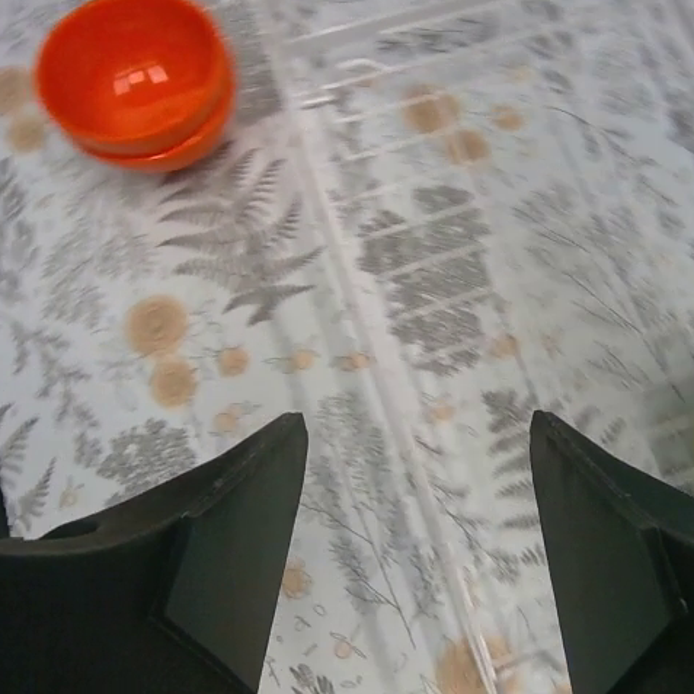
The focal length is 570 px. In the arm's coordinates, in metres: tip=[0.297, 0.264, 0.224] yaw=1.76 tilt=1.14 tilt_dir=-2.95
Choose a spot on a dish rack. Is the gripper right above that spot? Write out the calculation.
Dish rack: at (448, 115)
Where the gripper would land: (422, 473)
Error right in the picture ≈ 0.018 m
Error up in the picture ≈ 0.247 m
Picture right, in the arm's axes = (cos(yaw), sin(yaw)) = (cos(1.76), sin(1.76)) = (-0.188, 0.982)
Picture up, in the arm's axes = (-sin(yaw), cos(yaw)) = (-0.982, -0.188)
Move = error right · picture right + error up · picture up = 0.018 · (-0.188, 0.982) + 0.247 · (-0.982, -0.188) = (-0.246, -0.029) m
Goal = tip + move = (0.297, 0.264) + (-0.246, -0.029) = (0.051, 0.235) m
Length of the move = √((-0.246)² + (-0.029)²) = 0.248 m
Lined up (within 0.02 m)? 0.248 ≥ 0.02, so no
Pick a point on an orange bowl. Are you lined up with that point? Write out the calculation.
Orange bowl: at (200, 144)
Where the gripper would land: (422, 473)
Error right in the picture ≈ -0.139 m
Error up in the picture ≈ 0.198 m
Picture right, in the arm's axes = (cos(yaw), sin(yaw)) = (cos(1.76), sin(1.76)) = (-0.188, 0.982)
Picture up, in the arm's axes = (-sin(yaw), cos(yaw)) = (-0.982, -0.188)
Move = error right · picture right + error up · picture up = -0.139 · (-0.188, 0.982) + 0.198 · (-0.982, -0.188) = (-0.168, -0.174) m
Goal = tip + move = (0.297, 0.264) + (-0.168, -0.174) = (0.129, 0.090) m
Length of the move = √((-0.168)² + (-0.174)²) = 0.242 m
Lined up (within 0.02 m)? 0.242 ≥ 0.02, so no
